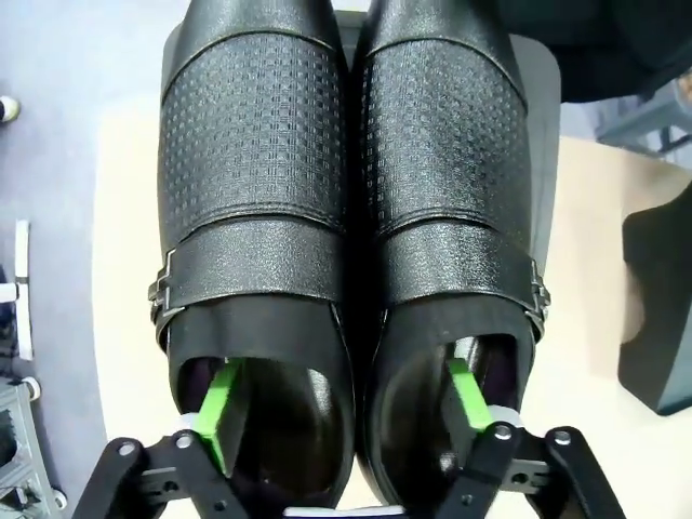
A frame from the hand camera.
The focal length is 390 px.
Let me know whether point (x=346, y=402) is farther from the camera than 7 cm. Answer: yes
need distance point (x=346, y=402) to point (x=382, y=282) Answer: 3.9 cm
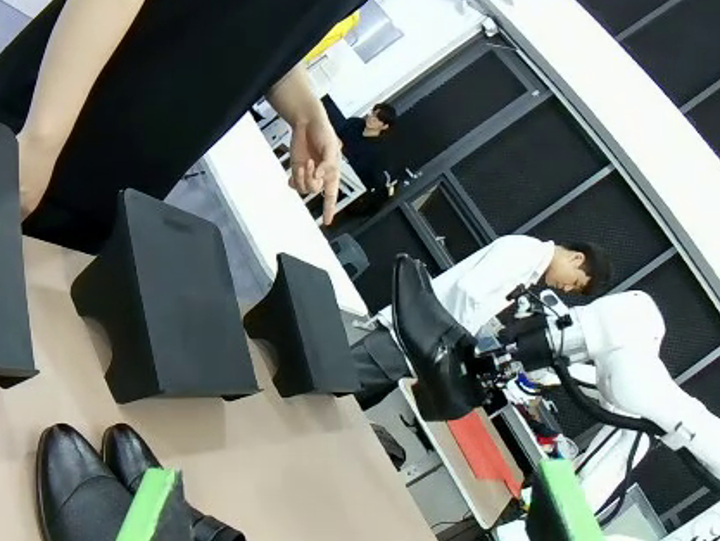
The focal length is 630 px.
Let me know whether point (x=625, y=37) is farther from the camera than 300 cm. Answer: yes
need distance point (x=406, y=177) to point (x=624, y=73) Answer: 192.6 cm
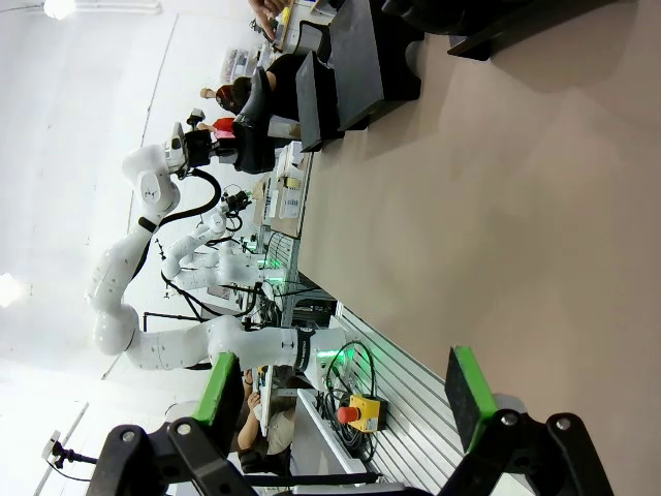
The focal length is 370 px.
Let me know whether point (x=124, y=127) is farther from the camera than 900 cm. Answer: no
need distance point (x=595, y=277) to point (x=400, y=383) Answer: 58.1 cm
